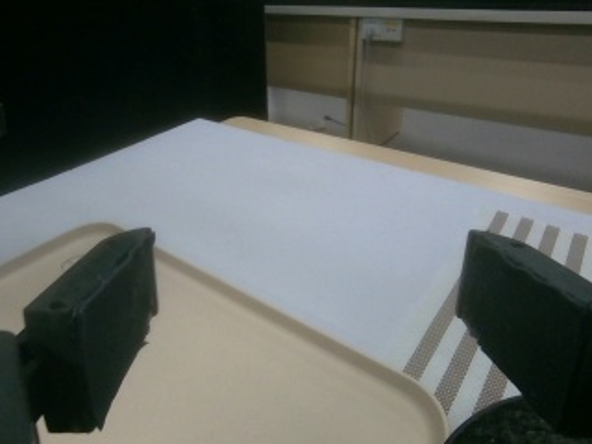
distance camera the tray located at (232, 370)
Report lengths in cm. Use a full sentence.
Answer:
The tray located at (232, 370) is at a depth of 26.7 centimetres.
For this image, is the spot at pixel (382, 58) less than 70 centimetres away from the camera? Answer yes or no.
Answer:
No.
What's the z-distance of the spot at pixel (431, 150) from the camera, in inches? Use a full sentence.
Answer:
The camera is separated from the spot at pixel (431, 150) by 84.8 inches.
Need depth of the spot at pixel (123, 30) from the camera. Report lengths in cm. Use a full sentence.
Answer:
In this image, the depth of the spot at pixel (123, 30) is roughly 110.3 centimetres.
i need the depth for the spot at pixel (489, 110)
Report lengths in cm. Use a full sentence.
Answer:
The estimated depth of the spot at pixel (489, 110) from the camera is 151.7 centimetres.
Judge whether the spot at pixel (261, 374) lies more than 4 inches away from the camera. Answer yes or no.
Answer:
Yes.
